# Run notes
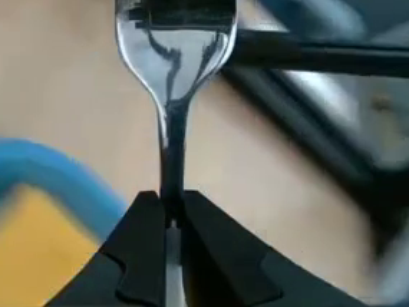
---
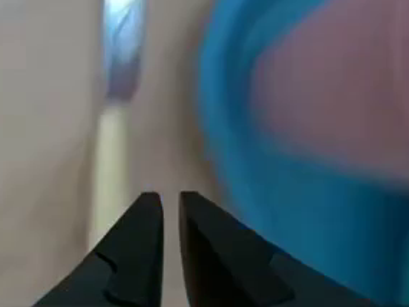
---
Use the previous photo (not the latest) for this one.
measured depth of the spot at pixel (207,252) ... 78 mm
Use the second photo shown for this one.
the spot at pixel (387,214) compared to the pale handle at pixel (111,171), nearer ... The pale handle at pixel (111,171)
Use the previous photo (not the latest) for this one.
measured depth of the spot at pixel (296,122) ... 435 mm
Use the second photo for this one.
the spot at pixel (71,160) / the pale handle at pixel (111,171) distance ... 18 mm
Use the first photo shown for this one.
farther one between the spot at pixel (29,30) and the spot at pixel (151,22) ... The spot at pixel (29,30)
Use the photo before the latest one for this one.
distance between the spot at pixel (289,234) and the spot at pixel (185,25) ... 297 mm
